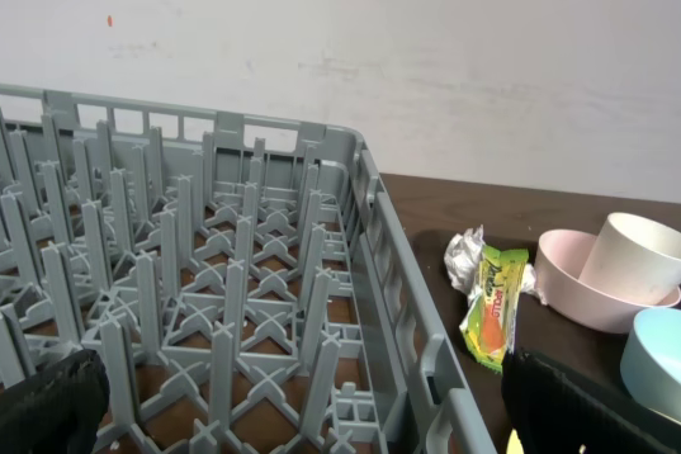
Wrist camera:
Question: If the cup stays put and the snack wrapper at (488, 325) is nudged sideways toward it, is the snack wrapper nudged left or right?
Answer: right

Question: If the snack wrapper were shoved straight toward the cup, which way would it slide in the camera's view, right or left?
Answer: right

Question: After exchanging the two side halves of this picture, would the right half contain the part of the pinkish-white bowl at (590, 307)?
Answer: no

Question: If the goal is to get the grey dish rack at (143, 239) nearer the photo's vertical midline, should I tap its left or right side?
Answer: left

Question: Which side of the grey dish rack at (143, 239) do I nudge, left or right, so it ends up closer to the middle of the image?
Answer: left

